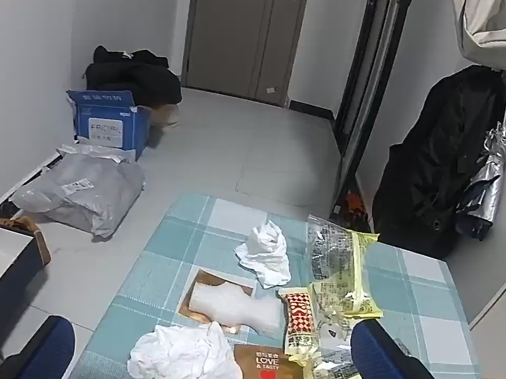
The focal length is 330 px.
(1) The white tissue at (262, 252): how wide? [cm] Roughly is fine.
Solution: 5 centimeters
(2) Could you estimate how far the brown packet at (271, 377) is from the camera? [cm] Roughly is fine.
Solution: 27 centimeters
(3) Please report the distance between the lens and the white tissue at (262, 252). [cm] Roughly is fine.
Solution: 36 centimeters
